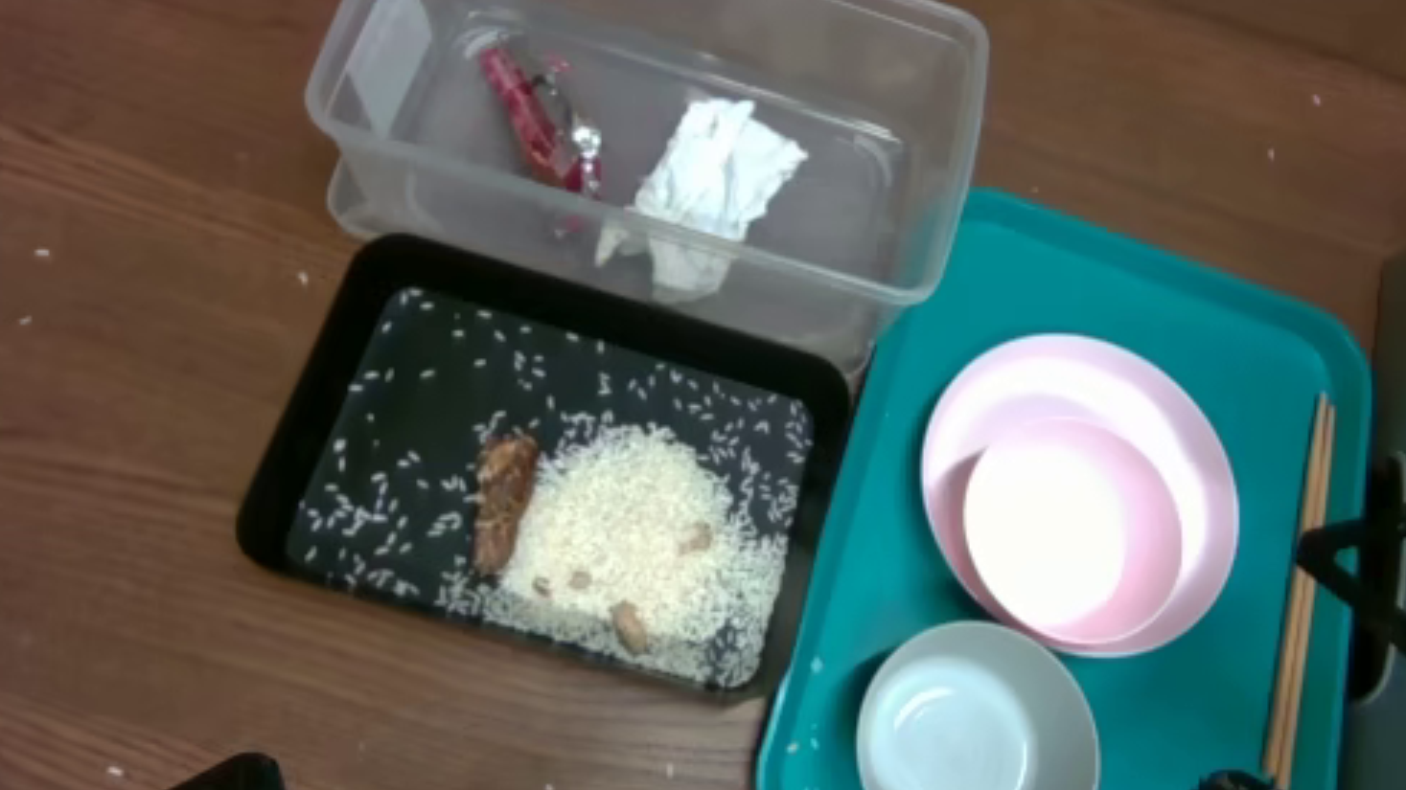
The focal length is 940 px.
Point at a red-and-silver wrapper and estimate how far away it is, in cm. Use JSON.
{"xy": [556, 133], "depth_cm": 54.7}
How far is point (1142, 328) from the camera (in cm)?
57.9
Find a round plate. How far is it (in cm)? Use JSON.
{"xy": [1056, 374], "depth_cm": 54.8}
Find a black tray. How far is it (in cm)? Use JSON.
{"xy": [639, 363], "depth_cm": 52.2}
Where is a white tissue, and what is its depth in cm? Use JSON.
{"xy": [723, 170], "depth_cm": 54.6}
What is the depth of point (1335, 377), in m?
0.58
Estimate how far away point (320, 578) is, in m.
0.46
